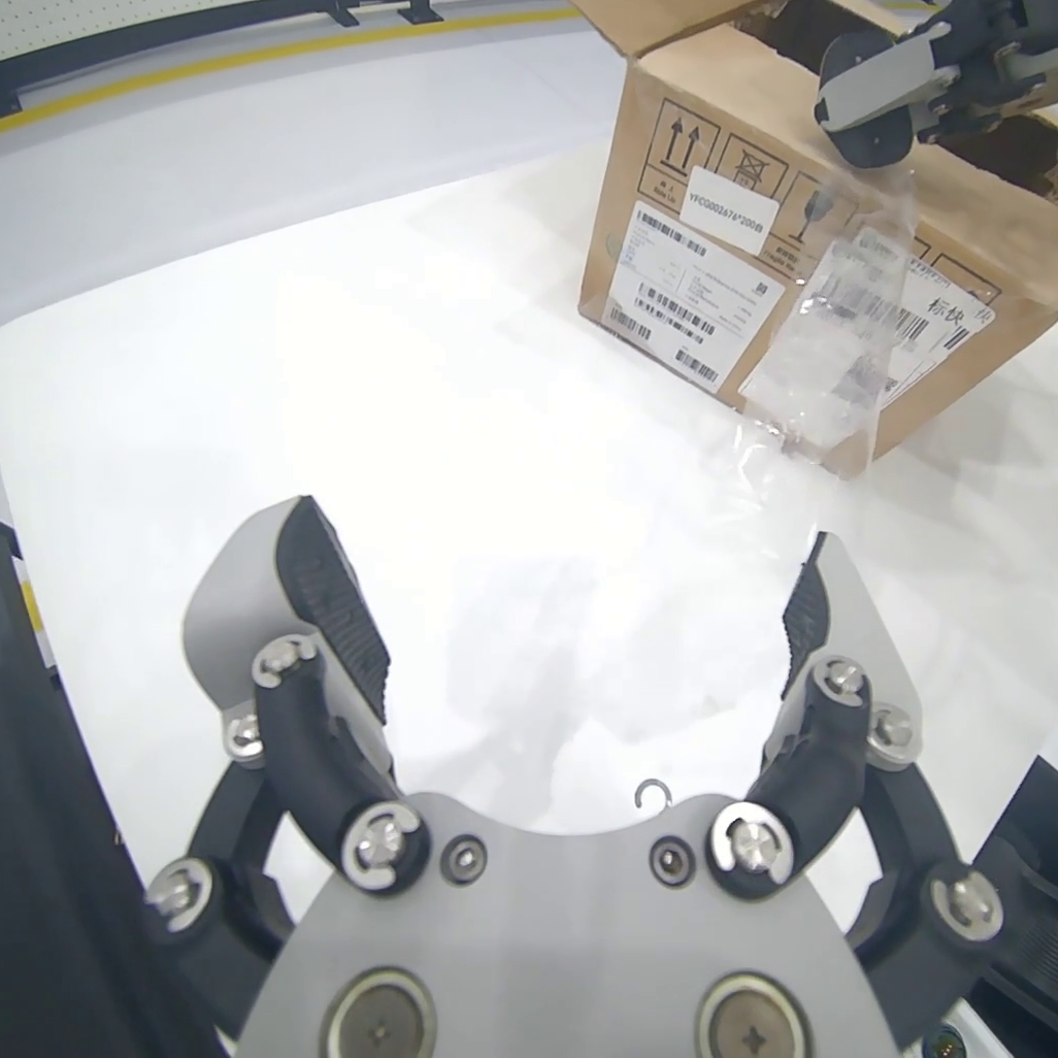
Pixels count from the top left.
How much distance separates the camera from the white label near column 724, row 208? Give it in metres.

0.257 metres, roughly.

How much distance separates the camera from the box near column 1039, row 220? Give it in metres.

0.221 metres.

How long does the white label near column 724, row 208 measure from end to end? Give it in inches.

Best guess, 2.0 inches.

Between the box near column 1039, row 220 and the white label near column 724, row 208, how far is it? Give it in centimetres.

Around 15.4 centimetres.

